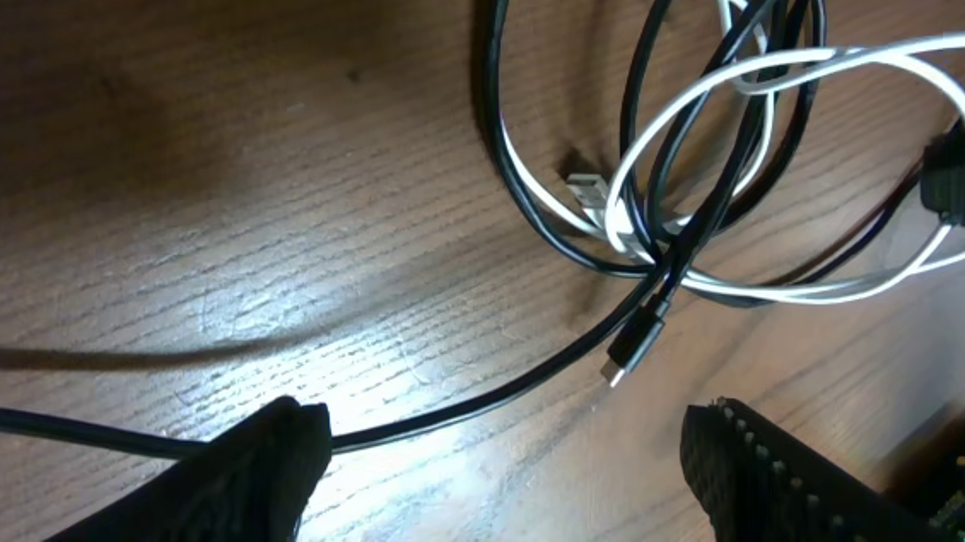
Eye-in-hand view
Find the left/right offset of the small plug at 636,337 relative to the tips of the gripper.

40 mm to the right

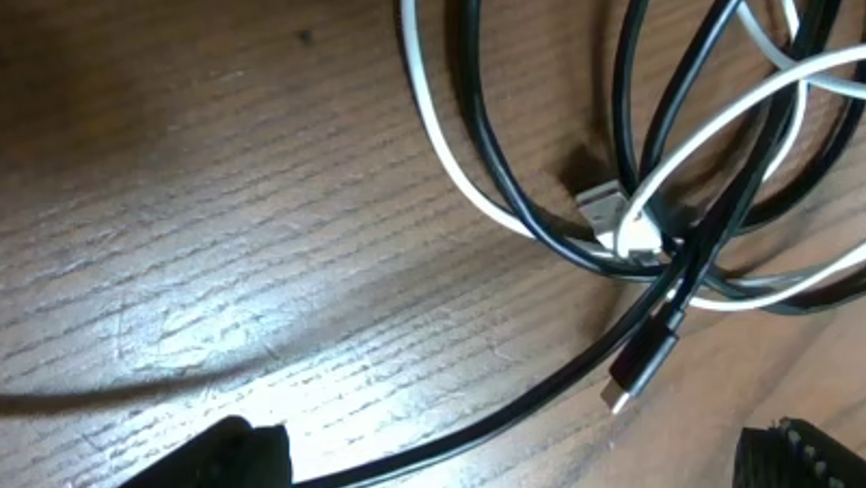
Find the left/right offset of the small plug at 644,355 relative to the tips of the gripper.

34 mm to the right

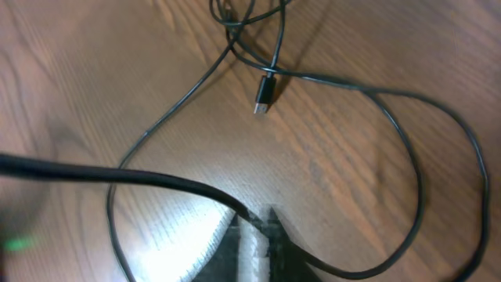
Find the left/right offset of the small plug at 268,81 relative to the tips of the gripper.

20 mm to the right

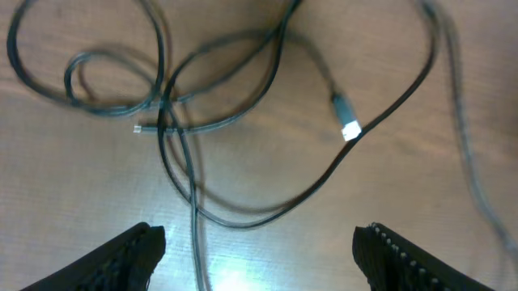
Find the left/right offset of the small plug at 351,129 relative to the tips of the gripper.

89 mm to the right

